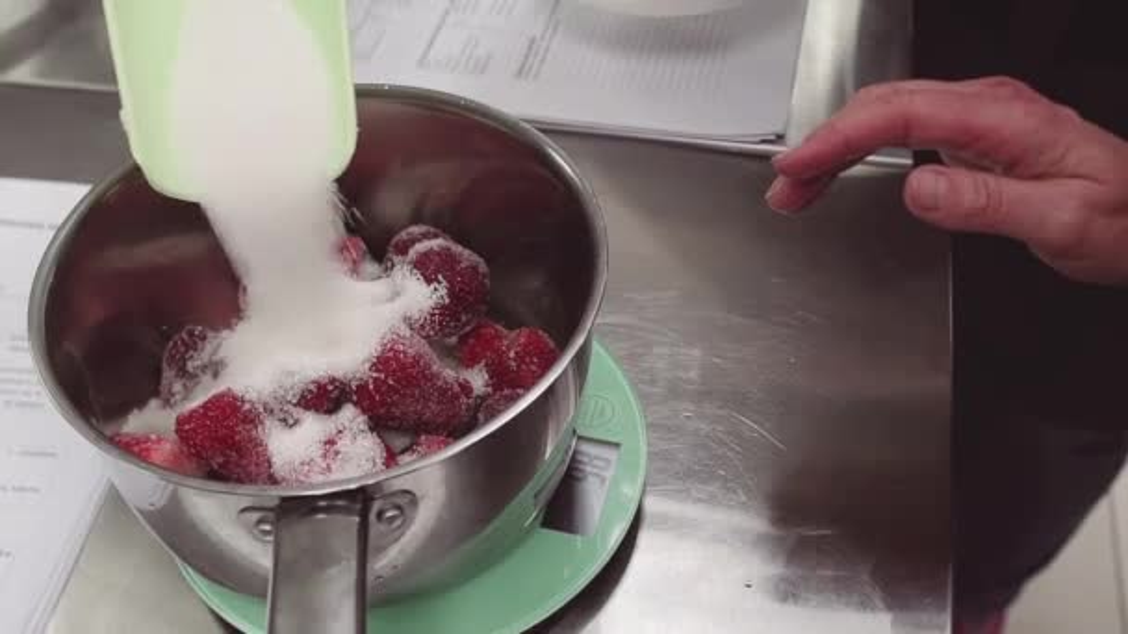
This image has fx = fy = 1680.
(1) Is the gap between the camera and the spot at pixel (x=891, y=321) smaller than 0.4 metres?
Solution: No
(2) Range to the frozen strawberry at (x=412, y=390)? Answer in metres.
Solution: 0.523
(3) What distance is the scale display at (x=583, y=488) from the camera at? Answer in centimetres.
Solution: 54.6
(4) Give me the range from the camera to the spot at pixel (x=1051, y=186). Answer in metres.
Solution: 0.574
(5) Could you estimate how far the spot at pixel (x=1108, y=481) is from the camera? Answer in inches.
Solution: 26.1
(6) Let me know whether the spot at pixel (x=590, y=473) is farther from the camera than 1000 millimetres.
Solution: No
